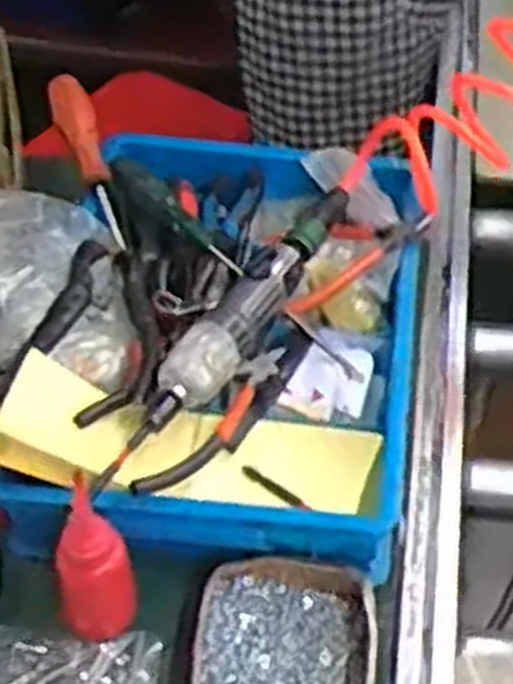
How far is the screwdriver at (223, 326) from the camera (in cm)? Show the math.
Edges: (319, 198), (150, 492)
Real size parallel to the image plane ≈ 24.6 cm
Apparent size = √((319 − 150)² + (492 − 198)²) = 339 px
Focal length ≈ 1070 px
Depth = focal length × real size / apparent size = 1070 × 24.6 / 339 = 77.6 cm
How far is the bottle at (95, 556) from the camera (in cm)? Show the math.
Edges: (80, 471), (105, 641)
Real size parallel to the image plane ≈ 11.0 cm
Apparent size = √((105 − 80)² + (641 − 471)²) = 172 px
Depth = focal length × real size / apparent size = 1070 × 11.0 / 172 = 68.4 cm
